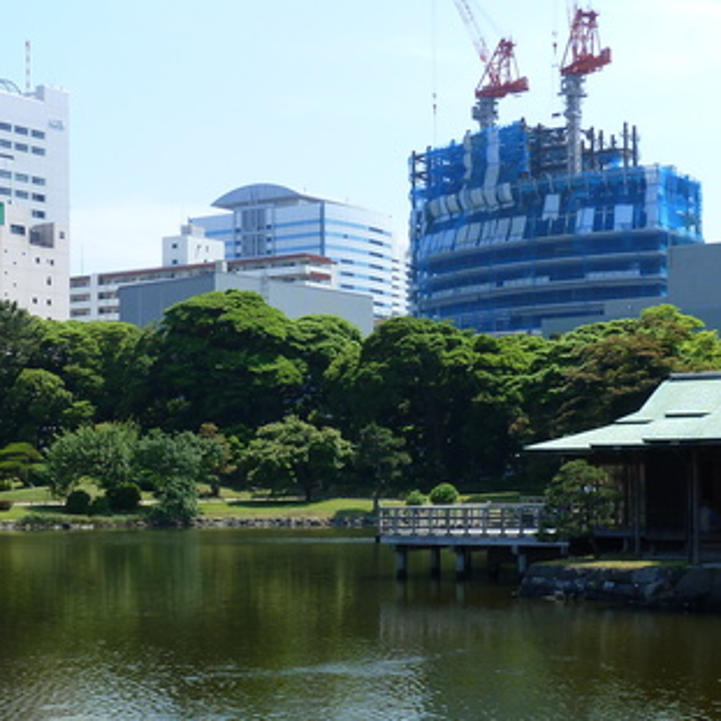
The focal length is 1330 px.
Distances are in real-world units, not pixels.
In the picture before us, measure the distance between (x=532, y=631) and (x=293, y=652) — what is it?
5.41 m

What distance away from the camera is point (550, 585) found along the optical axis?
34.0 meters

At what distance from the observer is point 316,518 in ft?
241

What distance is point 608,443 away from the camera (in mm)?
33708

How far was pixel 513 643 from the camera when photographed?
83.6 feet

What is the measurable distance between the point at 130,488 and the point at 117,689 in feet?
178

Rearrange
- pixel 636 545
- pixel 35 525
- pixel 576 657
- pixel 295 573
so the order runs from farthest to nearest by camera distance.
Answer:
1. pixel 35 525
2. pixel 295 573
3. pixel 636 545
4. pixel 576 657

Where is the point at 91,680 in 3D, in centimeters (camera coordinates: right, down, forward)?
(-442, 526, 2148)

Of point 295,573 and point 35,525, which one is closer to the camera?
point 295,573

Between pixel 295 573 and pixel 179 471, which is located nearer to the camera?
pixel 295 573

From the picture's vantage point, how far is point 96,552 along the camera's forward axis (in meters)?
51.9

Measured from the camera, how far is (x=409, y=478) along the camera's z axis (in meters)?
79.6

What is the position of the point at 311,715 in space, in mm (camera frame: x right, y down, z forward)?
(-685, 5024, 18586)

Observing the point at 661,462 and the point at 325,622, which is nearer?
the point at 325,622

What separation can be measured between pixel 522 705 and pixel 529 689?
132cm

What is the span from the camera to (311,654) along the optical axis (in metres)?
24.3

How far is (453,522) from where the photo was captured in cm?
4010

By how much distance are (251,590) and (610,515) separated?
1007 centimetres

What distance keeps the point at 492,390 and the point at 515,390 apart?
1860mm

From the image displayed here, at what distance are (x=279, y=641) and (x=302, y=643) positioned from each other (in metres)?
0.60

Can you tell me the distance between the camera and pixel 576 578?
3344 centimetres

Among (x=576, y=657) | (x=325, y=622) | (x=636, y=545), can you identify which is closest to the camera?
(x=576, y=657)

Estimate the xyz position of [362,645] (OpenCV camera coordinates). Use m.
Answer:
(0.05, 5.50, 25.46)
